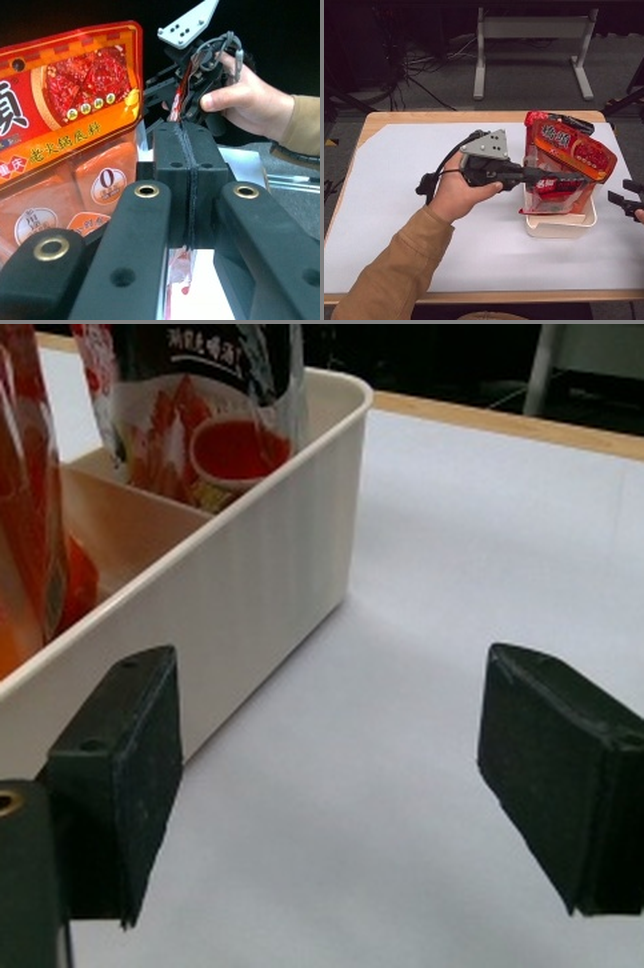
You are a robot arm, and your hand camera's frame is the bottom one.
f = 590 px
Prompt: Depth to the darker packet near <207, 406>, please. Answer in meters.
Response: I'd estimate 0.197 meters.

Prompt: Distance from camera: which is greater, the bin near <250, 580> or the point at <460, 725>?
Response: It would be the point at <460, 725>.

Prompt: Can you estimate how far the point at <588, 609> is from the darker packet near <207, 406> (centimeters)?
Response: I'd say 18.1 centimeters.

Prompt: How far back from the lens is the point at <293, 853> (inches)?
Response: It's about 7.2 inches away.

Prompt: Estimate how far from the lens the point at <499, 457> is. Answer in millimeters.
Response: I'd estimate 360 millimeters.

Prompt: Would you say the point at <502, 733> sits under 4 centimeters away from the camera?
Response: No.

